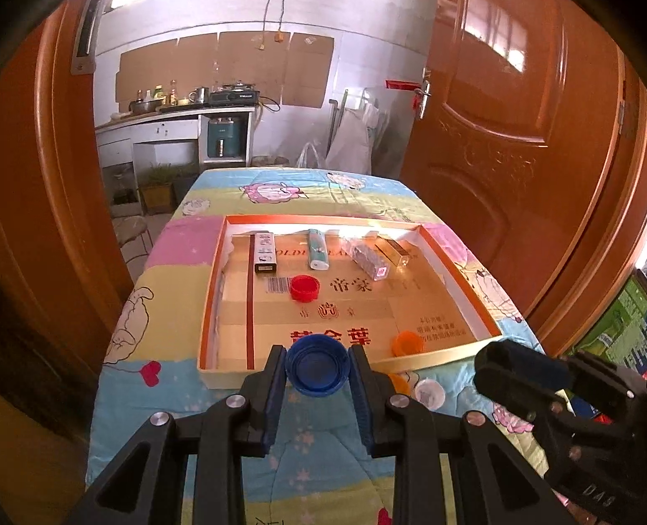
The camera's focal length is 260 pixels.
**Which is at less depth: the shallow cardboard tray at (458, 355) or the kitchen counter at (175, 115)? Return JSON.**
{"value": "shallow cardboard tray"}

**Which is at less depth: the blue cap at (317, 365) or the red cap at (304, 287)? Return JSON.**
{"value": "blue cap"}

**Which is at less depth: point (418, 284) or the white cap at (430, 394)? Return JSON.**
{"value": "white cap at (430, 394)"}

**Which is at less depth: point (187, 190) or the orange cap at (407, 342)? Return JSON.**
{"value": "orange cap at (407, 342)"}

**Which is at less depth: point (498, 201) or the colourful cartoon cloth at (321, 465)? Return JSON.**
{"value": "colourful cartoon cloth at (321, 465)"}

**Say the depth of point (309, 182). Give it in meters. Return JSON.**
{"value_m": 0.56}

